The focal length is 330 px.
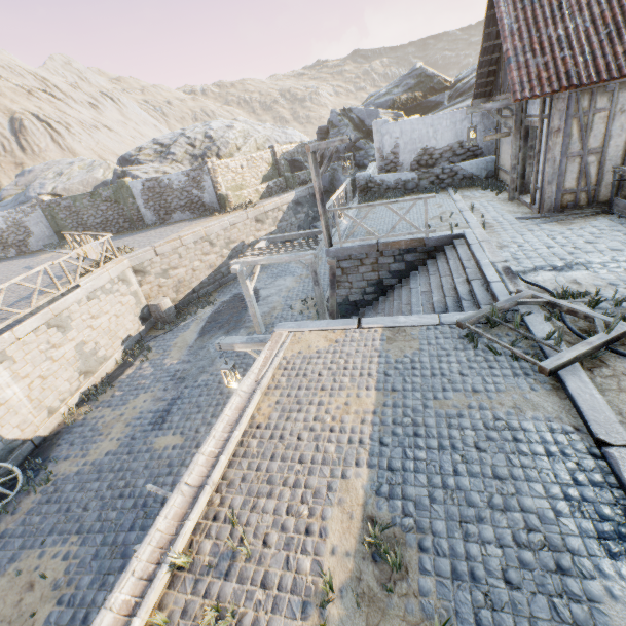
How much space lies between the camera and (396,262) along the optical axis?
10.1 m

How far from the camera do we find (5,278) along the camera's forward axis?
17.0 m

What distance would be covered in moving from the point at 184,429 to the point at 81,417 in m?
4.17

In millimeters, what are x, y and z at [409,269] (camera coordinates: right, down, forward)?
(2989, -1341, 10144)

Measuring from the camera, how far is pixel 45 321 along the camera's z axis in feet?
35.2

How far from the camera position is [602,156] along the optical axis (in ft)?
26.3

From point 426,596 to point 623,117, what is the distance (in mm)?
10575

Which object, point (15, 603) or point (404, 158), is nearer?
point (15, 603)

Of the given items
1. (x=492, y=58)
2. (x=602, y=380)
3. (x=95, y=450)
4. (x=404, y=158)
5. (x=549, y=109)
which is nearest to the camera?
(x=602, y=380)

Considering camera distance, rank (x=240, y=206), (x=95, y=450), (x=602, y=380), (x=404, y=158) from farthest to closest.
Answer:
(x=240, y=206)
(x=404, y=158)
(x=95, y=450)
(x=602, y=380)

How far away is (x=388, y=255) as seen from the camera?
33.0ft

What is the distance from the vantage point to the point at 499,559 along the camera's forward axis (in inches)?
103

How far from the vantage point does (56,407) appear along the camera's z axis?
35.3 ft

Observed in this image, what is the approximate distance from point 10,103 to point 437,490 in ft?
230

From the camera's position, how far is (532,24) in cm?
817

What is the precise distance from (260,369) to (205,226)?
14.4 meters

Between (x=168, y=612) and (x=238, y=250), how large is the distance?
18347 mm

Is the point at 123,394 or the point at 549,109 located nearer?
the point at 549,109

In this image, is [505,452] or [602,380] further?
[602,380]

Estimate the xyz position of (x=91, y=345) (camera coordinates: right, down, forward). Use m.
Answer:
(-8.38, 1.24, 12.51)

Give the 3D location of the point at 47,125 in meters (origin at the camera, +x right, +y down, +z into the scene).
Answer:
(-37.20, -26.28, 45.92)

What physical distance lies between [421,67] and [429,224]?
957 inches

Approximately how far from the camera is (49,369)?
10741mm
